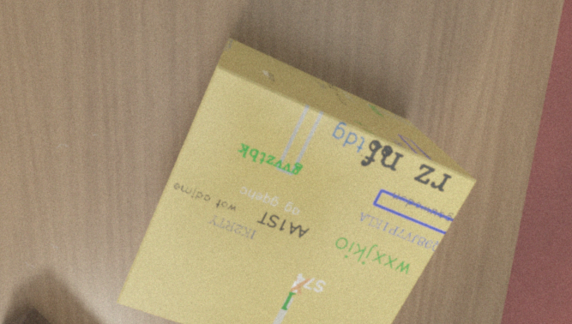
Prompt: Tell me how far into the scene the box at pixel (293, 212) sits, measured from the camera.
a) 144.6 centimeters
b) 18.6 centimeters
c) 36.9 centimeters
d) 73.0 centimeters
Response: b

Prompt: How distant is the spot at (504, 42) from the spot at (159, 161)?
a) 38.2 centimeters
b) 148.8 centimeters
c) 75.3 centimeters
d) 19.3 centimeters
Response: d

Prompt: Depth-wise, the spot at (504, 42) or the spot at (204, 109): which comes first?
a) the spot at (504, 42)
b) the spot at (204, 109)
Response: b

